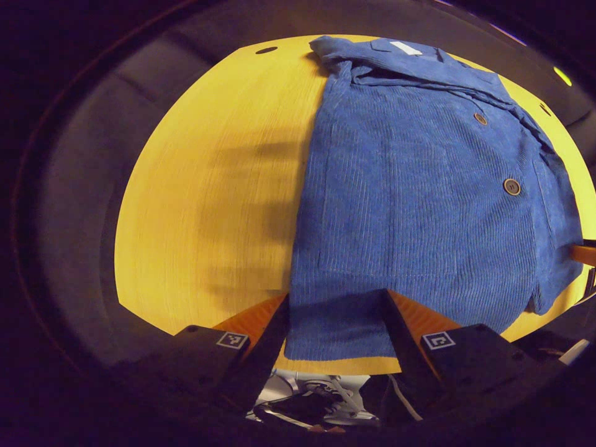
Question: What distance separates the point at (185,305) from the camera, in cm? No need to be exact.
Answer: 17 cm

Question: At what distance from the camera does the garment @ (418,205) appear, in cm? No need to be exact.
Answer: 14 cm

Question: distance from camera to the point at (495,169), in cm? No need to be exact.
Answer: 12 cm

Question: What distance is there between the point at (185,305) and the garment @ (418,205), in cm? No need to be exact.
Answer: 25 cm

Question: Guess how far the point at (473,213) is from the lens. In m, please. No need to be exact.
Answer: 0.12 m

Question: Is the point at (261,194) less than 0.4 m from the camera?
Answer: Yes

